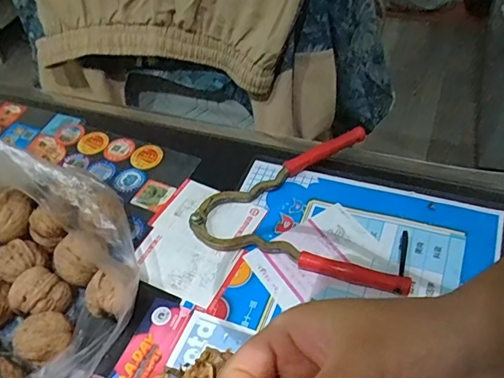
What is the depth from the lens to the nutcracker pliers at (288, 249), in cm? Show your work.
Edges: (189, 217), (411, 288)
True size parallel to the image plane ≈ 19.3 cm
Size in the image = sqrt((411 - 189)^2 + (288 - 217)^2) = 233 px
Focal length ≈ 450 px
Distance from the camera = focal length * true size / size in the image = 450 * 19.3 / 233 = 37.3 cm
